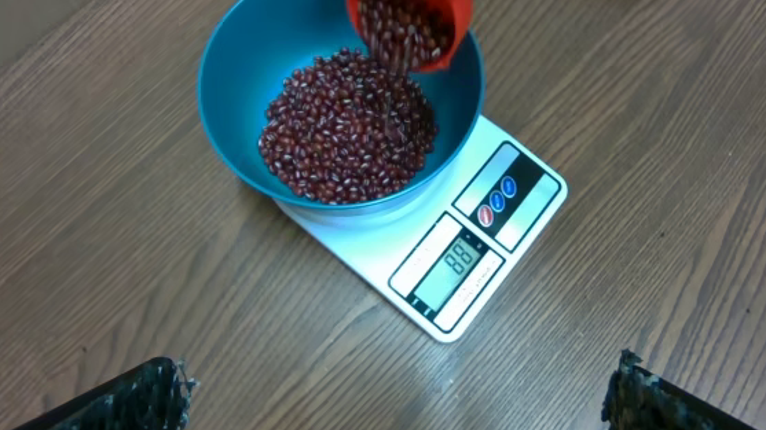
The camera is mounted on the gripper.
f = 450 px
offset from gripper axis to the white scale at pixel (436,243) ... right 2.5 centimetres, down 7.6 centimetres
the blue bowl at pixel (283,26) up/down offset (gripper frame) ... up 6.2 centimetres
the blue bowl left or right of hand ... left
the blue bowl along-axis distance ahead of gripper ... 26.0 centimetres
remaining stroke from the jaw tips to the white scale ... 20.5 centimetres
